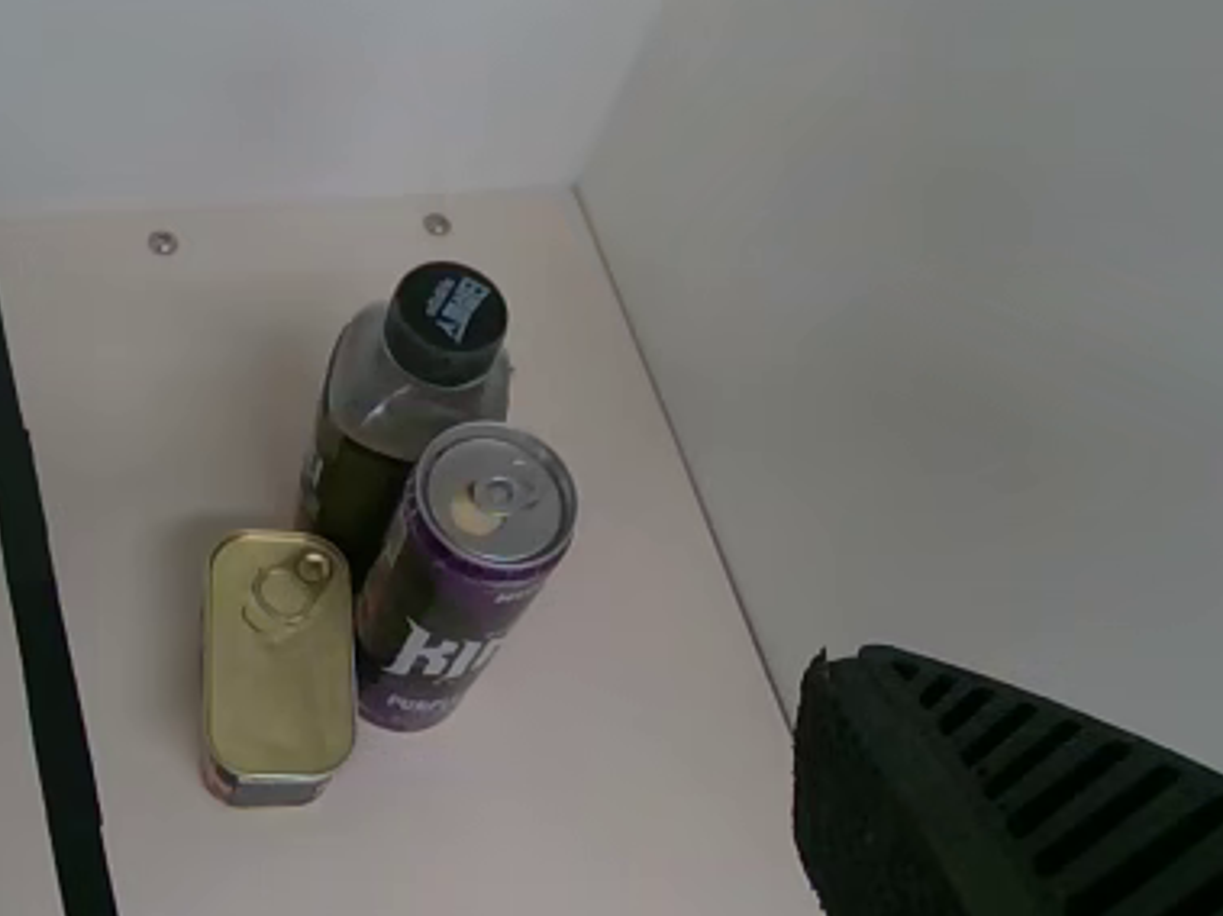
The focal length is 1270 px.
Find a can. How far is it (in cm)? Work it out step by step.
Position in the image: (488, 517)
Endpoints: (385, 545), (520, 613)
Size in the image = √((520 - 385)² + (613 - 545)²) = 151 px
Physical size ≈ 5.1 cm
Distance = focal length × physical size / size in the image = 1270 × 5.1 / 151 = 42.9 cm
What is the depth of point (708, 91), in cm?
56.5
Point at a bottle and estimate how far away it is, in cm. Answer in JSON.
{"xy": [424, 366], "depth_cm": 42.2}
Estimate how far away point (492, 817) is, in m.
0.524
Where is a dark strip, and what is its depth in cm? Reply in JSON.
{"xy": [8, 446], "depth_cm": 54.1}
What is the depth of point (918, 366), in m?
0.475
